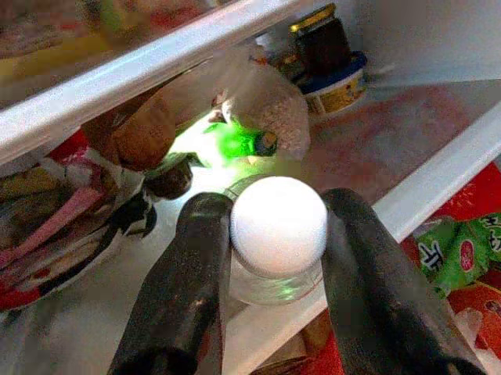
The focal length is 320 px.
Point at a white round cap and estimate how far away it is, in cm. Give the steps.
Location: (279, 214)
Opposite edges: (278, 176), (278, 276)
Size in the image = 276 − 176 = 100 px
Actual size ≈ 2.8 cm
Depth = focal length × actual size / size in the image = 320 × 2.8 / 100 = 9.0 cm
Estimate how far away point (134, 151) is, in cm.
34.8
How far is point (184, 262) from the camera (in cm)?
6.6
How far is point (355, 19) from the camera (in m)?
0.426
